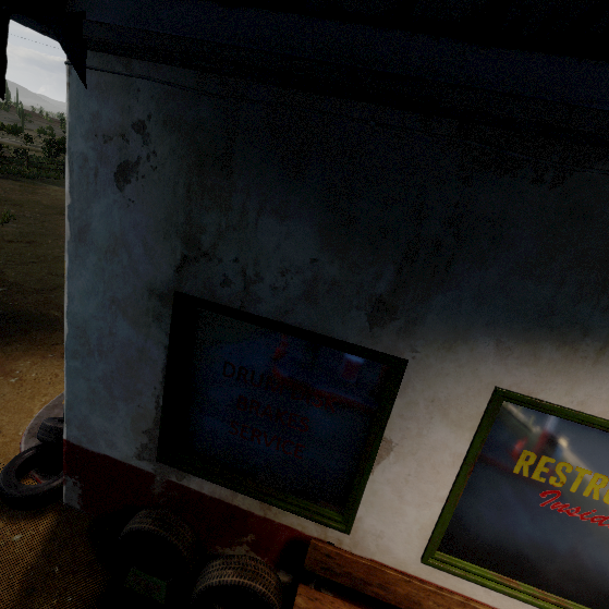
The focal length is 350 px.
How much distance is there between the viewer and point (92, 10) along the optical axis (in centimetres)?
198

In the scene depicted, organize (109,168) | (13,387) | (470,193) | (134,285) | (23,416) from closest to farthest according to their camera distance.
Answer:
(470,193)
(109,168)
(134,285)
(23,416)
(13,387)

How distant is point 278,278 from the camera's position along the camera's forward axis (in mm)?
2389

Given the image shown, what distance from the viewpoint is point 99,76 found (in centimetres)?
229

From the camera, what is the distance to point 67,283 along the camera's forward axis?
2.84m

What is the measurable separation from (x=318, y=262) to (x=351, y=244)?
24 centimetres

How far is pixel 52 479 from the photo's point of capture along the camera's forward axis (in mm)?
3588

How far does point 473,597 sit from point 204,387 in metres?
2.65

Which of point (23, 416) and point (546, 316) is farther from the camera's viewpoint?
point (23, 416)

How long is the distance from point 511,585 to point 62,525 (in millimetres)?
3919

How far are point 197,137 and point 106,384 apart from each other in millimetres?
2174

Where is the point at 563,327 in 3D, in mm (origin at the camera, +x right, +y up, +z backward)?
(1542, -133, -2045)

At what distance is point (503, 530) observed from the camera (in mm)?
2587

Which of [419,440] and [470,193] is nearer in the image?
[470,193]

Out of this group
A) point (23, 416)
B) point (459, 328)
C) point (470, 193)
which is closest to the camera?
point (470, 193)

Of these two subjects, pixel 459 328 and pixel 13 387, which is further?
pixel 13 387

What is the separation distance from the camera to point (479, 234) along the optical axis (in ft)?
6.60

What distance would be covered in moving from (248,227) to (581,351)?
86.5 inches

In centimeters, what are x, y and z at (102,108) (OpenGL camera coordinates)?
(-137, 133, -234)

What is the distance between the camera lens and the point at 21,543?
3232mm

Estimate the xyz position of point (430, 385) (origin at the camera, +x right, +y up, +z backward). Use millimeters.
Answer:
(851, -537, -2346)

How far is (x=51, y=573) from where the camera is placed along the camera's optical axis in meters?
3.10

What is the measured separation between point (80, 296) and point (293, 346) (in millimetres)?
1786
